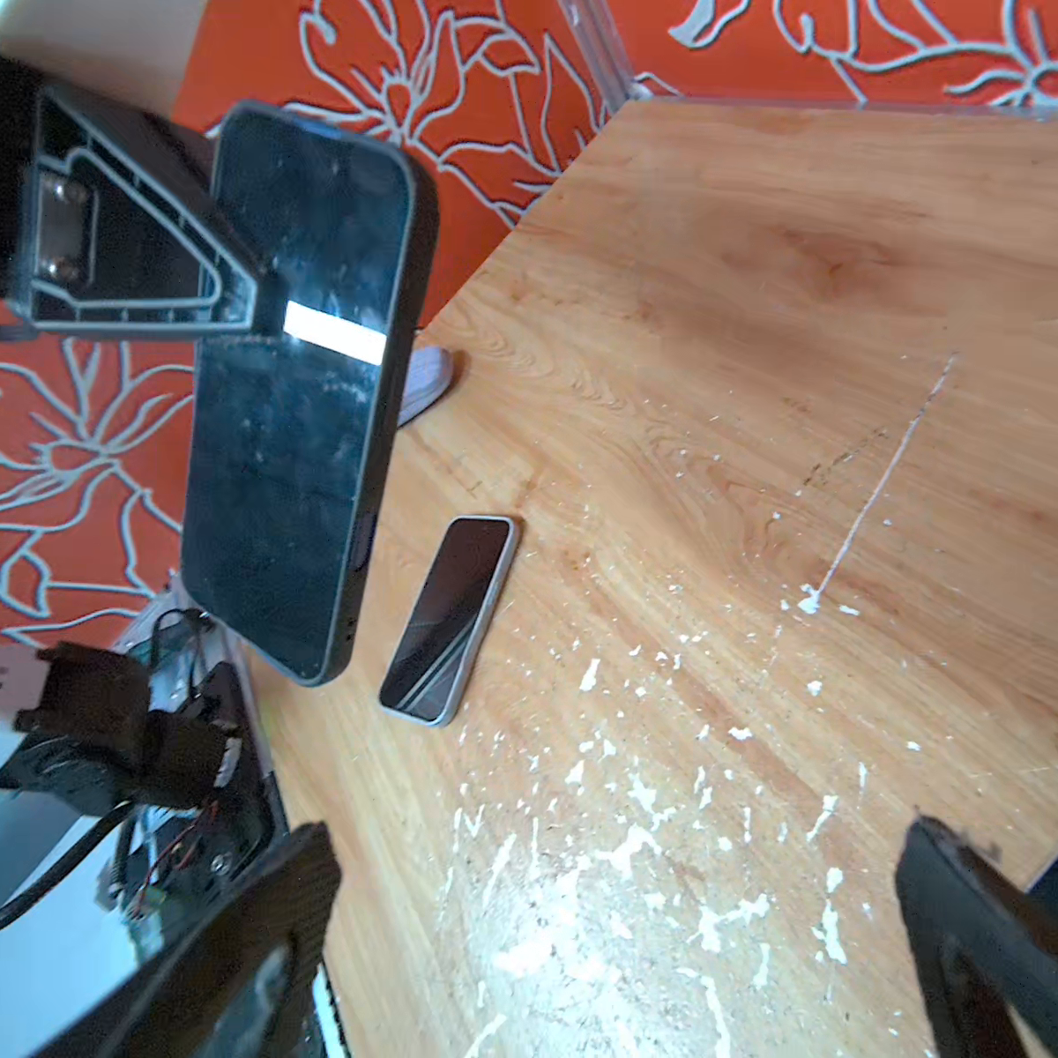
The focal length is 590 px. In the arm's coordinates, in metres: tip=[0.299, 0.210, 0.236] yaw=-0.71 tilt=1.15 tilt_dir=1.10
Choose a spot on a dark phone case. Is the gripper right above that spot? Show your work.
Dark phone case: pixel (310, 670)
Going straight down, the gripper lands at: (848, 920)
Gap right in the image: about -0.116 m
Gap up in the image: about 0.057 m
Image right, in the arm's axes = (cos(yaw), sin(yaw)) = (cos(-0.71), sin(-0.71)) = (0.758, -0.652)
Image up, in the arm's axes = (-sin(yaw), cos(yaw)) = (0.652, 0.758)
Move = gap right * image right + gap up * image up = -0.116 * (0.758, -0.652) + 0.057 * (0.652, 0.758) = (-0.051, 0.119) m
New position = tip + move = (0.299, 0.210) + (-0.051, 0.119) = (0.248, 0.329) m
Distance to move = sqrt((-0.051)^2 + 0.119^2) = 0.129 m
Lined up (within 0.02 m)? 0.129 >= 0.02, so no
